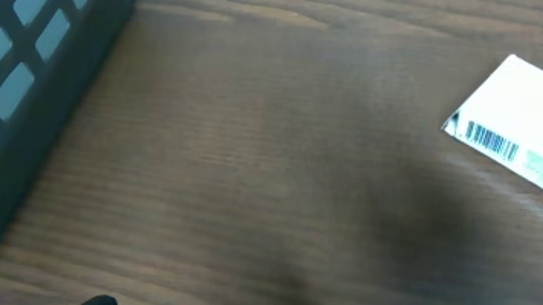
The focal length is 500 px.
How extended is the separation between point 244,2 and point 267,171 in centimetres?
12.6

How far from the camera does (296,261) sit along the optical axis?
22.0 centimetres

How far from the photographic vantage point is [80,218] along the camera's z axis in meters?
0.248

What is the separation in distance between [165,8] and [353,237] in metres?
0.194

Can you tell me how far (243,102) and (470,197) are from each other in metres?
0.128

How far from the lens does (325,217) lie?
0.754 ft

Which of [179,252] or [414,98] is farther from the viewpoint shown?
[414,98]

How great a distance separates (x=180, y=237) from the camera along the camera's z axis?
0.235 m

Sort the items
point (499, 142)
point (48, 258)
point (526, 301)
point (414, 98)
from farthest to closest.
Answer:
1. point (414, 98)
2. point (48, 258)
3. point (499, 142)
4. point (526, 301)

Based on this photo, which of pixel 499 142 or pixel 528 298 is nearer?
pixel 528 298

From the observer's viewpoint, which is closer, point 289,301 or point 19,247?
point 289,301

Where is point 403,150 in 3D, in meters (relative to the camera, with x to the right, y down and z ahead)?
(0.067, -0.001, 0.243)

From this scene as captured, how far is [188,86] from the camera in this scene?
0.285 meters

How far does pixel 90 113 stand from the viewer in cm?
28.3

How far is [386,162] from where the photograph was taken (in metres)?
0.241

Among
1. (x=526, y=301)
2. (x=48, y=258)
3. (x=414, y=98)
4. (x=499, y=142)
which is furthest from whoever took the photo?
(x=414, y=98)

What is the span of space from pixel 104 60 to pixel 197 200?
116mm

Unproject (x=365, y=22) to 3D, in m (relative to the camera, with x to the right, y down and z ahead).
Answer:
(0.057, -0.079, 0.294)

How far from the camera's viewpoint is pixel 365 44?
28.4 cm

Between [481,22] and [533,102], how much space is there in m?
0.083

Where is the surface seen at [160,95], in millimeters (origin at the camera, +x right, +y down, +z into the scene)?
(-60, -32, 284)

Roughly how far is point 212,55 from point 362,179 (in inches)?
4.68

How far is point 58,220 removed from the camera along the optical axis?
9.82 inches
